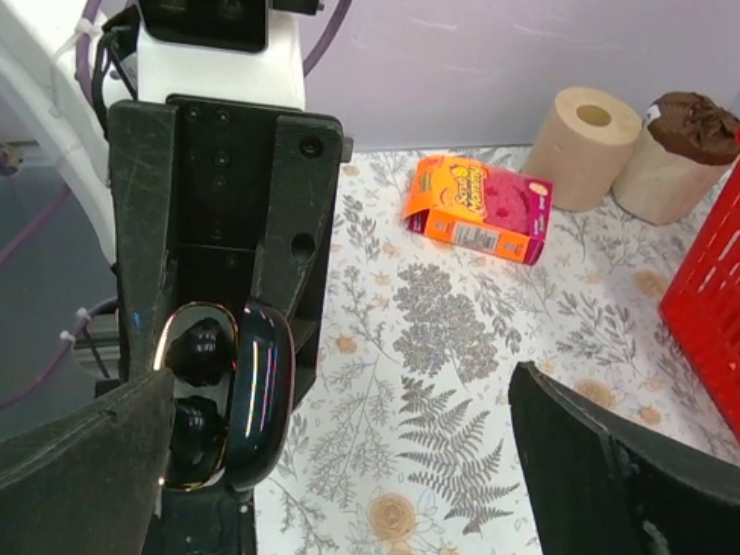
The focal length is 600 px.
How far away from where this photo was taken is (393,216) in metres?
0.718

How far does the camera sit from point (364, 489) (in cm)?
50.7

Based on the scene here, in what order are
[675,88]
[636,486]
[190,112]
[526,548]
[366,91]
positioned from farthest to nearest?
1. [675,88]
2. [366,91]
3. [526,548]
4. [190,112]
5. [636,486]

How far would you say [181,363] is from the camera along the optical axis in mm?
164

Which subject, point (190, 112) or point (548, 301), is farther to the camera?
point (548, 301)

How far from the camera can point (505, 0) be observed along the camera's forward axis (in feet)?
2.352

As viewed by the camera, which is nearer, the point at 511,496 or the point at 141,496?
the point at 141,496

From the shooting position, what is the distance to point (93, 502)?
0.097 metres

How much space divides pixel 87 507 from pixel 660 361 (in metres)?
0.636

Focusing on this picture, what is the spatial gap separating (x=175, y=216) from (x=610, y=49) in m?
0.756

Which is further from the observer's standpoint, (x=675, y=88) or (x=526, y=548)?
(x=675, y=88)

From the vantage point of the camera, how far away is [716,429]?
0.580m

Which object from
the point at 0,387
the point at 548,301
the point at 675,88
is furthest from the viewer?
the point at 675,88

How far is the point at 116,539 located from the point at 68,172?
0.409 m

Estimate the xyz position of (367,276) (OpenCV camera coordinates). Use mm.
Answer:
(-3, 0, 656)

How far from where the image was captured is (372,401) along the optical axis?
56.1cm

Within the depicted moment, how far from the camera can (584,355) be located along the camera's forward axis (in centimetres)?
62.0

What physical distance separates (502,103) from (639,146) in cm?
20.1

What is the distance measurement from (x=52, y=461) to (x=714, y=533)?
8.8 cm

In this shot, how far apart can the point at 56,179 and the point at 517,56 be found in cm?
59.3

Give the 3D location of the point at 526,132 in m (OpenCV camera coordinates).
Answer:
(0.227, -0.209, 0.882)

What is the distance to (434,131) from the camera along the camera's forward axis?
85.1cm

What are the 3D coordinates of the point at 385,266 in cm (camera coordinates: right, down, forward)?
(1.7, -1.2, 66.8)
